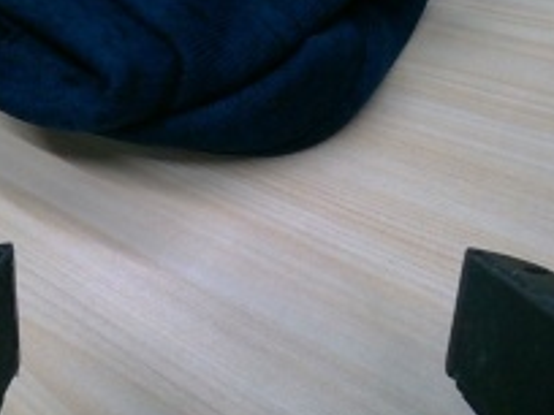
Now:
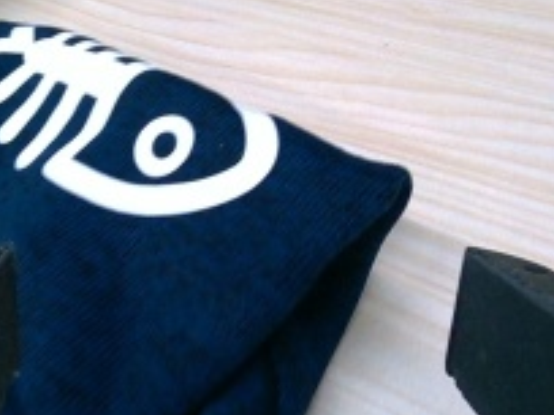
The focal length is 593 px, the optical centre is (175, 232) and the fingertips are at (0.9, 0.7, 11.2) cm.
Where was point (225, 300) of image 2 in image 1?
out of view
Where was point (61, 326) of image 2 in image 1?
out of view
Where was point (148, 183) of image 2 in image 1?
out of view
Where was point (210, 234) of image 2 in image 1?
out of view
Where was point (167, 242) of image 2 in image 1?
out of view
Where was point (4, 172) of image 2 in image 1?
out of view
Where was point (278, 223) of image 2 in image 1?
out of view
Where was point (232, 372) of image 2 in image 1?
[333, 10]
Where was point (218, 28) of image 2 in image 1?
out of view
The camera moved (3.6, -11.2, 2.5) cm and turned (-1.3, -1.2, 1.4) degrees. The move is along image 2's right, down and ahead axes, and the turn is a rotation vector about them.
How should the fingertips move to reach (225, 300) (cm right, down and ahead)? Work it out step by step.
Match in image 1: out of view, so can't triangulate
Depth ≈ 15.9 cm
Right of the camera = (x − centre x) × depth / focal length = (225 − 175) × 15.9 / 593 = 1.3 cm
Down from the camera = (y − centre y) × depth / focal length = (300 − 232) × 15.9 / 593 = 1.8 cm
Offset = (right, down, depth) − fingertips = (1.3, 1.8, 15.9) − (0.9, 0.7, 11.2) = (0.4, 1.1, 4.7) cm
If I closed now, would that point be between the fingertips? no
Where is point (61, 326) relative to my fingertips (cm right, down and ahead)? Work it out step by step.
Match in image 1: out of view, so can't triangulate
Depth ≈ 16.1 cm
Right of the camera = (x − centre x) × depth / focal length = (61 − 175) × 16.1 / 593 = -3.1 cm
Down from the camera = (y − centre y) × depth / focal length = (326 − 232) × 16.1 / 593 = 2.6 cm
Offset = (right, down, depth) − fingertips = (-3.1, 2.6, 16.1) − (0.9, 0.7, 11.2) = (-4.0, 1.9, 4.9) cm
If I closed now, would that point be between the fingertips? no
